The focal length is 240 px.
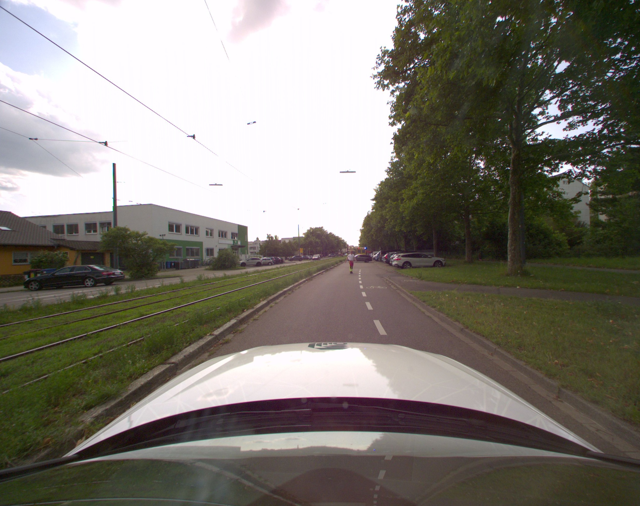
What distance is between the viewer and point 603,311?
475 centimetres

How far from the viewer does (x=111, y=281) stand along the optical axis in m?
15.9

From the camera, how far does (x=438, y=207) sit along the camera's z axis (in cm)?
2136

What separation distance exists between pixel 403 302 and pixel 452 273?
24.4ft

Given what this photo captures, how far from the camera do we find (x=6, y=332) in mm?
5397

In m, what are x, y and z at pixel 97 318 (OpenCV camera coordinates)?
(-6.02, 1.76, 6.36)

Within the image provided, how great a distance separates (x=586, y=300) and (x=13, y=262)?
3903 cm

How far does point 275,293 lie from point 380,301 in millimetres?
3661

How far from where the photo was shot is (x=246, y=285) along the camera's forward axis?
41.3 feet

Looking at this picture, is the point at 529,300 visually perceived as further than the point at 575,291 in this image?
No

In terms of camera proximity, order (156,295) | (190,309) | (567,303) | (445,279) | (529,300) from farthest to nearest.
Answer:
(445,279) > (156,295) > (190,309) > (529,300) > (567,303)

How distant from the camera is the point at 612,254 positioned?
18.5m

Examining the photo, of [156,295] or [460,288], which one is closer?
[460,288]

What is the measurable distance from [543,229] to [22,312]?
37356mm

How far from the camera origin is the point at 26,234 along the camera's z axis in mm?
24563

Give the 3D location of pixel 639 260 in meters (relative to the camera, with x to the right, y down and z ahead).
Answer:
(19.19, 0.54, 14.58)

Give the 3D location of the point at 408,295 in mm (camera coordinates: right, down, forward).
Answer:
(2878, 1489, 8246)

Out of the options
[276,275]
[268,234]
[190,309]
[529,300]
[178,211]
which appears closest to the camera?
[529,300]

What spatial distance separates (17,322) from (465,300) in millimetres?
11915

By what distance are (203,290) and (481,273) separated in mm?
13646

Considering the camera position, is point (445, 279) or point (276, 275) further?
point (276, 275)

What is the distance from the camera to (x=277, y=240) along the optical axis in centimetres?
7076

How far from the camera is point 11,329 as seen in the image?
559 centimetres
